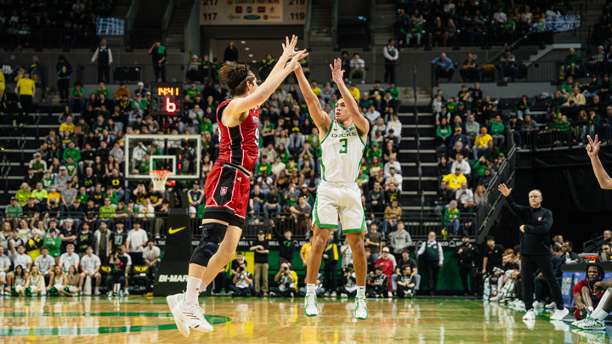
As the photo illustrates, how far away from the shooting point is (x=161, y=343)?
777 cm

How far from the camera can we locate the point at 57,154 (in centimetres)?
2309

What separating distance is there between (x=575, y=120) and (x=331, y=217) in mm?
16955

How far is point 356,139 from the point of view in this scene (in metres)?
7.95

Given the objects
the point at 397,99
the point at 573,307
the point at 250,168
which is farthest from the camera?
the point at 397,99

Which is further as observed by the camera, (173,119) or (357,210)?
(173,119)

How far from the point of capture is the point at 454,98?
25.3 meters

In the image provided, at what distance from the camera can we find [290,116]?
24078 mm

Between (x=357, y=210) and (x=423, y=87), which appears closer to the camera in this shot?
(x=357, y=210)

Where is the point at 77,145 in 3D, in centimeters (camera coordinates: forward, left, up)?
(2392, 831, 96)

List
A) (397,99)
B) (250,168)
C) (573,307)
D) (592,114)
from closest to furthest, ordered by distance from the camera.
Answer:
(250,168) → (573,307) → (592,114) → (397,99)

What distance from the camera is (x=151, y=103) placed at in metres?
16.6

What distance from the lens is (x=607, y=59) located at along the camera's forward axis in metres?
25.0

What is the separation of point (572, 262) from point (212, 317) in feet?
22.8

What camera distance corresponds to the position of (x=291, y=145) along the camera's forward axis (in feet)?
75.8

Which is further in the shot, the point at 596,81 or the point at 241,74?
the point at 596,81

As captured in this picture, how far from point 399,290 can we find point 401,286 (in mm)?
156

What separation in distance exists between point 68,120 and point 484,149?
15.1 meters

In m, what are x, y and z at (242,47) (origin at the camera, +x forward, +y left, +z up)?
(35.59, 3.43, 6.72)

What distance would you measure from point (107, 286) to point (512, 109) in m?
16.5

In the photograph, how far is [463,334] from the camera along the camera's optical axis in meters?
9.14

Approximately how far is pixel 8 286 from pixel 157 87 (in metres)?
7.19

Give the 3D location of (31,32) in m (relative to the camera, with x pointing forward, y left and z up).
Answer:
(30.16, 12.62, 6.40)
